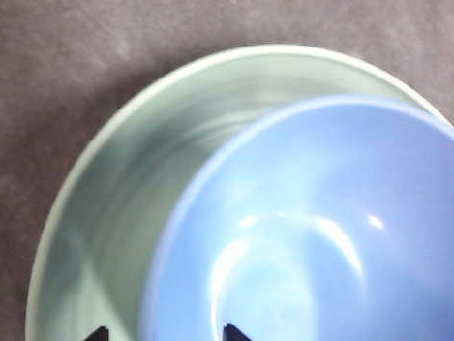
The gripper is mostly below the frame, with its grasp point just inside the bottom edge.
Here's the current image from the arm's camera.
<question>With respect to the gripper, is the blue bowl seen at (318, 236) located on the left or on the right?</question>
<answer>With the gripper as reference, the blue bowl seen at (318, 236) sits to the right.</answer>
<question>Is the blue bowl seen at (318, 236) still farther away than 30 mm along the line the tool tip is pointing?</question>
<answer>yep</answer>
